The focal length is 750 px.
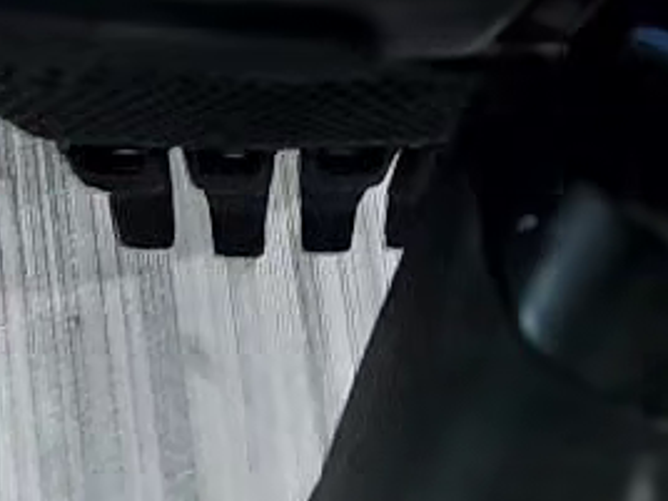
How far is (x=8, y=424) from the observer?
0.575 meters

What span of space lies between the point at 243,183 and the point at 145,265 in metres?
0.515

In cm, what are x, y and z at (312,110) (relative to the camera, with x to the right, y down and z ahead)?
(-0.2, -1.4, 7.7)

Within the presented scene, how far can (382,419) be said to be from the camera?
0.214ft

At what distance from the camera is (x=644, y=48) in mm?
59

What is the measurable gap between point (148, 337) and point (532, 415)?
591 millimetres

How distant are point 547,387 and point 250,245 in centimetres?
14.9

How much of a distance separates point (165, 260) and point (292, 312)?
0.385ft

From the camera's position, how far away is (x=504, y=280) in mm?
54

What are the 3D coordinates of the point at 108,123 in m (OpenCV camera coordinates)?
(-0.024, -0.014, 0.083)

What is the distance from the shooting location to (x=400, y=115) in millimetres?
75

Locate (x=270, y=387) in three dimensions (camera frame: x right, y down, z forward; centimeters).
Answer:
(-5.3, 11.6, 62.9)

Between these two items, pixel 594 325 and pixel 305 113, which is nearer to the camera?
pixel 594 325

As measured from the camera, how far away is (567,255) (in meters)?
0.051

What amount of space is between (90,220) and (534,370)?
2.035 ft

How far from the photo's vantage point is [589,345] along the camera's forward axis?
0.052 meters

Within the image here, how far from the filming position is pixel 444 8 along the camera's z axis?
57 millimetres

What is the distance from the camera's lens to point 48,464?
0.574m

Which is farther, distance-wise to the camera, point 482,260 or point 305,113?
point 305,113

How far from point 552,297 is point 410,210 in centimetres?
6.0
